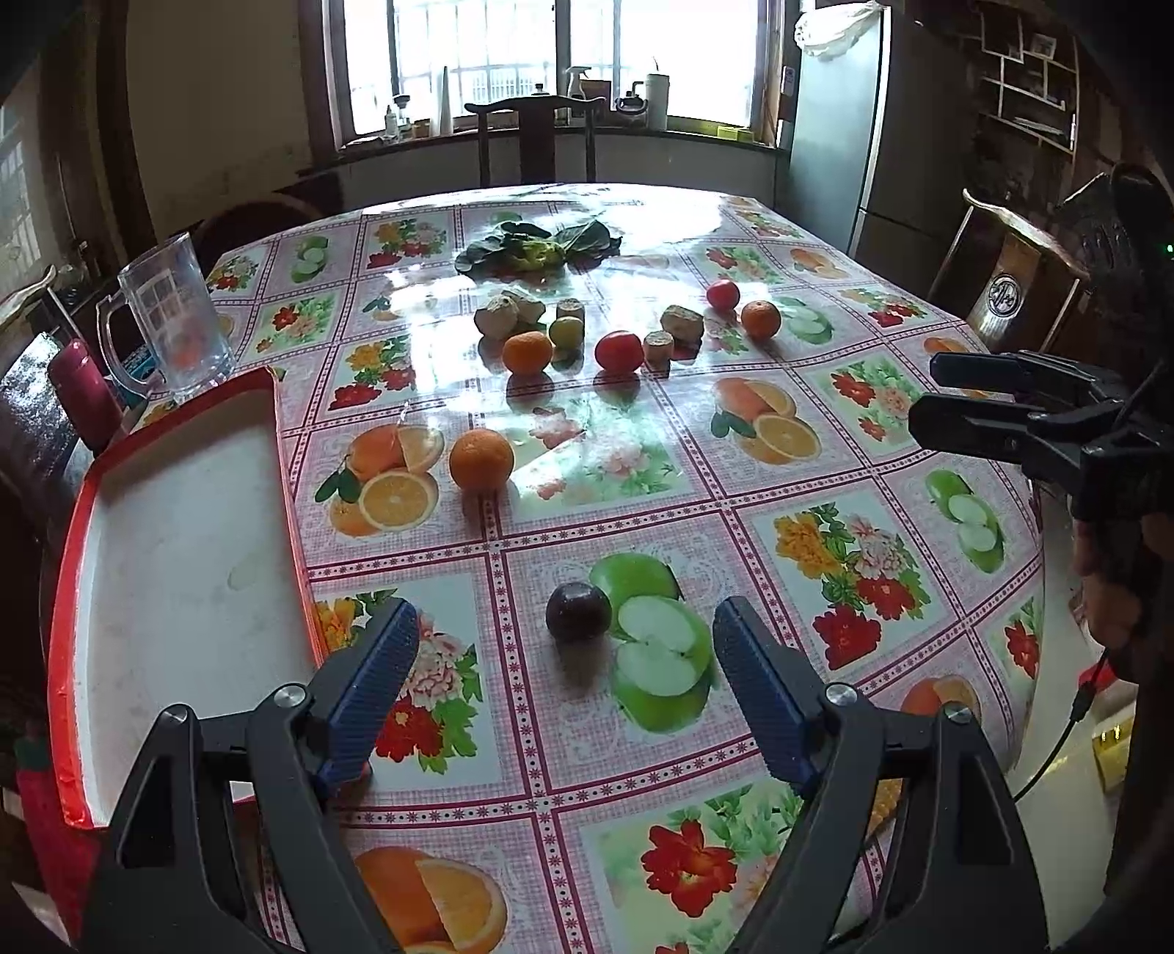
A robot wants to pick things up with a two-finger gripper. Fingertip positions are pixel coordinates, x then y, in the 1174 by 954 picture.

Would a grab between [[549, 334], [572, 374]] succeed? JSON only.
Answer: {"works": false, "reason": "slips"}

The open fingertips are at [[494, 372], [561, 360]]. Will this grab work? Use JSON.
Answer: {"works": true}

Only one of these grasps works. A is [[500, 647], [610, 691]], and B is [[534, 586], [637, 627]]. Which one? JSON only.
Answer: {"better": "B", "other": "misses"}

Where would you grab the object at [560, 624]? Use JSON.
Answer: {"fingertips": [[577, 576], [579, 662]]}

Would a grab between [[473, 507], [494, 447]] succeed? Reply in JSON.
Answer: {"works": true}

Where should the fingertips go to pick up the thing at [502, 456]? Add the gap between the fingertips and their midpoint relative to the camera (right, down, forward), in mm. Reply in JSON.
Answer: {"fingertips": [[437, 478], [531, 471]], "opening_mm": 52, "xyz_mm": [-44, -3, 242]}

